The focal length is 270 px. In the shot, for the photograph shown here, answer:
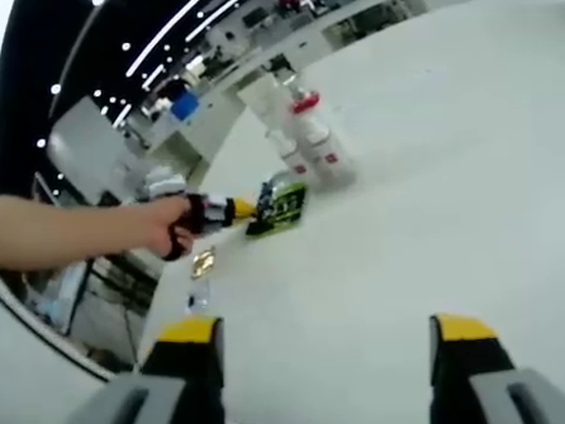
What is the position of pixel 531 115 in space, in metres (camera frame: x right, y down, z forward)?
(0.323, -0.128, 0.216)

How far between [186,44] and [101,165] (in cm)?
286.0

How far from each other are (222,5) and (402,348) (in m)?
5.94

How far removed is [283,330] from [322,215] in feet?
0.54

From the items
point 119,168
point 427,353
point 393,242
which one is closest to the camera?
point 427,353

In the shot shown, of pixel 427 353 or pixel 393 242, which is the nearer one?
pixel 427 353

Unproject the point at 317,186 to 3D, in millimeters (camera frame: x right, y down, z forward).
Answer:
(52, -38, 399)

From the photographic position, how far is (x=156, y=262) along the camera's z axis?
1952 millimetres

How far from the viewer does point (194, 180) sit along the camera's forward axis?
3.48 m

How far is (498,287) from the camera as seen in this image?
162 millimetres

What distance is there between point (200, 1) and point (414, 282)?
5936 millimetres

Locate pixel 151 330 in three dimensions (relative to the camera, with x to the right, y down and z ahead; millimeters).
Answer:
(-290, 252, 479)

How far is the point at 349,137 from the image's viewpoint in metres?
0.45

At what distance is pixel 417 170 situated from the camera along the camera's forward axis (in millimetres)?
304

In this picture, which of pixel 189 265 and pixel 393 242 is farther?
pixel 189 265

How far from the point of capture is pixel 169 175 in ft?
1.36

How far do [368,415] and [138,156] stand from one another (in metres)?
4.35

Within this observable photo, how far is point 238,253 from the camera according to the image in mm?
440

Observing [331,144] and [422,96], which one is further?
[422,96]

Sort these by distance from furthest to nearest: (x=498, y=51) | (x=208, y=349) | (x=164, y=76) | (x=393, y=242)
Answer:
(x=164, y=76)
(x=498, y=51)
(x=393, y=242)
(x=208, y=349)

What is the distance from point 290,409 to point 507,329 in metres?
0.21

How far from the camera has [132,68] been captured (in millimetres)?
4196

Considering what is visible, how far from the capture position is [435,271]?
214 millimetres
